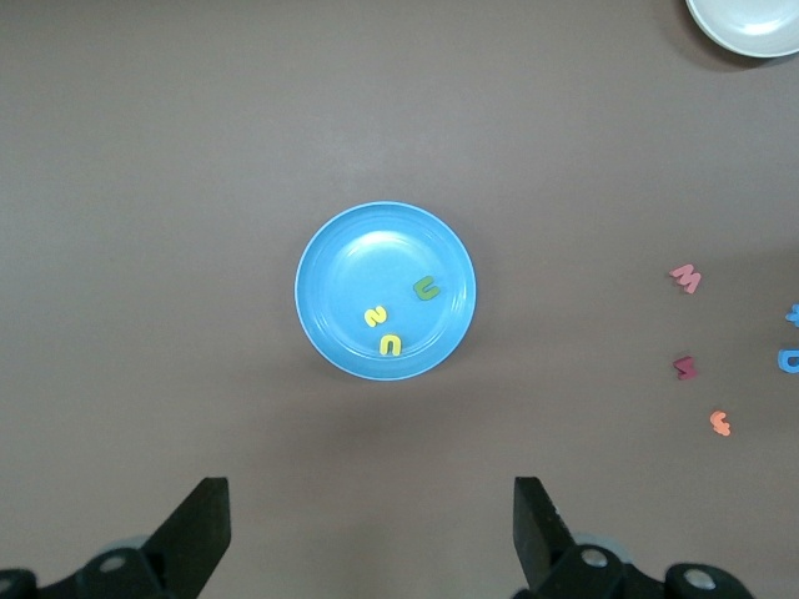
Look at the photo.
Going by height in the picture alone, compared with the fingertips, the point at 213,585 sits lower.
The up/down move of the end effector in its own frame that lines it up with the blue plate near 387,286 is 0.049 m up.
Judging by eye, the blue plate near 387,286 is 0.549 m from the camera.
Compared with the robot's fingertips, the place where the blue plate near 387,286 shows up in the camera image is higher.
